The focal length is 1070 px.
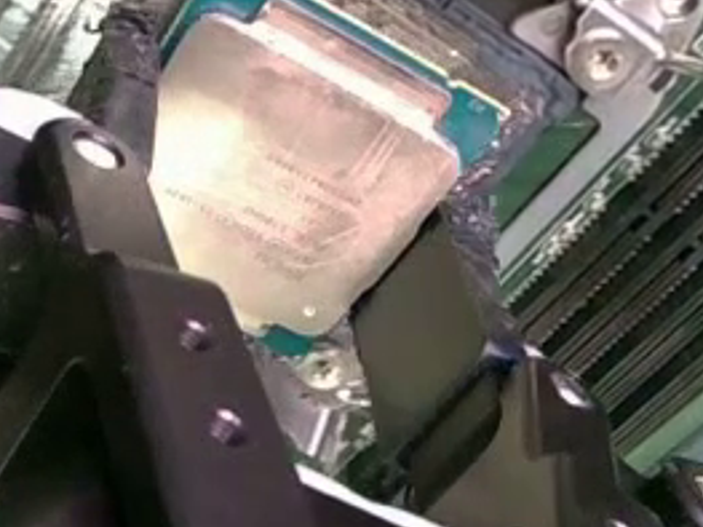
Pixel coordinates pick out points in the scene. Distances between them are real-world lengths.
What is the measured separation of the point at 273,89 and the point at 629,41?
55mm

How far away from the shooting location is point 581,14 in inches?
6.16

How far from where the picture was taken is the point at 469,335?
13.5 cm

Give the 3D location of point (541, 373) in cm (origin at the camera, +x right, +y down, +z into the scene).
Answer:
(2.1, 1.3, 12.6)

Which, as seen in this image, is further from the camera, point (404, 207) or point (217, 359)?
point (404, 207)

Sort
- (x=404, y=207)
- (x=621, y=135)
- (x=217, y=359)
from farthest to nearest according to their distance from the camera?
(x=621, y=135) > (x=404, y=207) > (x=217, y=359)

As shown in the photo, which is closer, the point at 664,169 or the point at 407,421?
the point at 407,421

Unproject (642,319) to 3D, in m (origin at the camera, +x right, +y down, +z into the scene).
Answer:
(0.049, 0.009, 0.190)

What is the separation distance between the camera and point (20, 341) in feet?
0.350

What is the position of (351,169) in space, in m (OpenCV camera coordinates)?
(0.000, -0.013, 0.146)

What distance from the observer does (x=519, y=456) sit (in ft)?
0.368

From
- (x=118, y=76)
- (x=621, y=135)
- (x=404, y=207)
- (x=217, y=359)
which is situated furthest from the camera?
(x=621, y=135)

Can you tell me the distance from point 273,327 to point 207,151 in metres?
0.034

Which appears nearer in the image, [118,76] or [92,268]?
[92,268]

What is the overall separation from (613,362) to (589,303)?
0.014 metres

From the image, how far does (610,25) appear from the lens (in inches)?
6.20

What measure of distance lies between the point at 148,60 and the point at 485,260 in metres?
0.052

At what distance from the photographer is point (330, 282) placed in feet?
0.513

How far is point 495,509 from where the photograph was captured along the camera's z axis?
109mm

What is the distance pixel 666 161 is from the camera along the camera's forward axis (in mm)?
176

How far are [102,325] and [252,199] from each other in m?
0.065

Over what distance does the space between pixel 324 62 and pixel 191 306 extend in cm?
6.0

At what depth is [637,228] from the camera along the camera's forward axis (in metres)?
0.178
